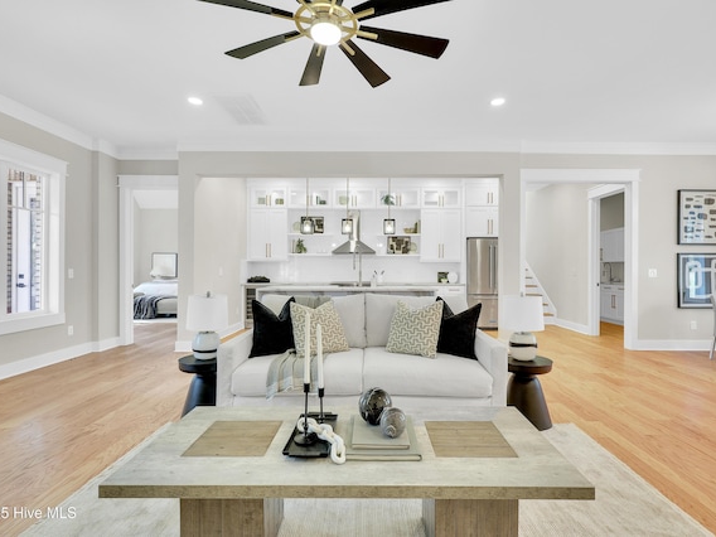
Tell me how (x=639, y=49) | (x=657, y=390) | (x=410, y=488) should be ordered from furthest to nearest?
(x=657, y=390)
(x=639, y=49)
(x=410, y=488)

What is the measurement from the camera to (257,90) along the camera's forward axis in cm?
404

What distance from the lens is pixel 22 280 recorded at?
4.61 m

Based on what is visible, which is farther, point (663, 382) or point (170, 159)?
point (170, 159)

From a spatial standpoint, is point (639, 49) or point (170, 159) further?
point (170, 159)

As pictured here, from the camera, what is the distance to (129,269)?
19.7 feet

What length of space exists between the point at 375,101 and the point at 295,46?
122 cm

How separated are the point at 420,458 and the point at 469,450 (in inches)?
8.4

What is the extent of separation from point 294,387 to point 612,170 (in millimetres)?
5334

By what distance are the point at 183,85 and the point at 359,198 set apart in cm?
436

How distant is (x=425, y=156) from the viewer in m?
5.43

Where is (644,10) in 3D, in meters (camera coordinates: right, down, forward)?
(1.94, -1.74, 2.71)

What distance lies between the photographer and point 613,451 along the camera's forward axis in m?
2.58

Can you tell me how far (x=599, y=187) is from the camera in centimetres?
653

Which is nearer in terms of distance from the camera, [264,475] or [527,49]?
[264,475]

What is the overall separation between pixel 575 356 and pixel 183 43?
550cm

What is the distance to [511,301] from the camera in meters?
2.94

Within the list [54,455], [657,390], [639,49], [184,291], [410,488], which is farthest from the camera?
[184,291]

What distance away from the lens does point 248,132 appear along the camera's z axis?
525 cm

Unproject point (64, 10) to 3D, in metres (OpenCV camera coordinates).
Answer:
(-1.97, -1.74, 2.80)

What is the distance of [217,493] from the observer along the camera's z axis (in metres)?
1.32

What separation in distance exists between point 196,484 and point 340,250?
18.0ft

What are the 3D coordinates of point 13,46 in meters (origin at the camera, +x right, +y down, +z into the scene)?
(-2.69, -1.74, 3.25)
